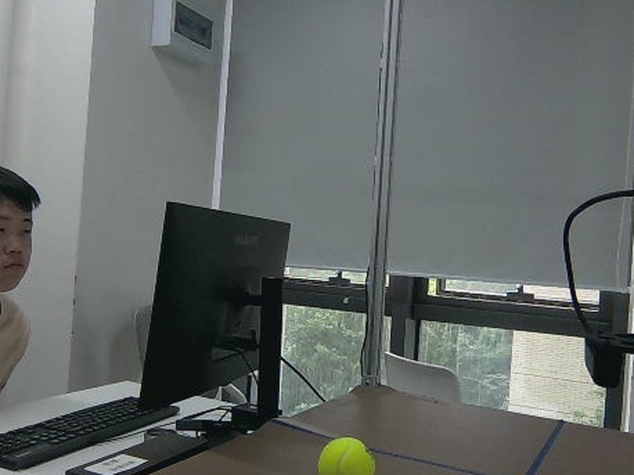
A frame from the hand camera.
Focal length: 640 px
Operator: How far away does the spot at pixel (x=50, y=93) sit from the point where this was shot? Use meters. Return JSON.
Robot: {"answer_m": 2.245}
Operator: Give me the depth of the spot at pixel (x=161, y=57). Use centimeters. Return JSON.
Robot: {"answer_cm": 251.2}
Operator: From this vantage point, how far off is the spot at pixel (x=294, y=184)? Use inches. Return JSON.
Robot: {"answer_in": 112.8}
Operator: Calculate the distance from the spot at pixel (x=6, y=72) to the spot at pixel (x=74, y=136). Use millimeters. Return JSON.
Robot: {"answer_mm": 352}
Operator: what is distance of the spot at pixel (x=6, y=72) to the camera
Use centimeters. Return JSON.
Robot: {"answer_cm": 225.4}
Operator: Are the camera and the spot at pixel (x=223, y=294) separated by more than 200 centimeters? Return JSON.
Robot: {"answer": false}
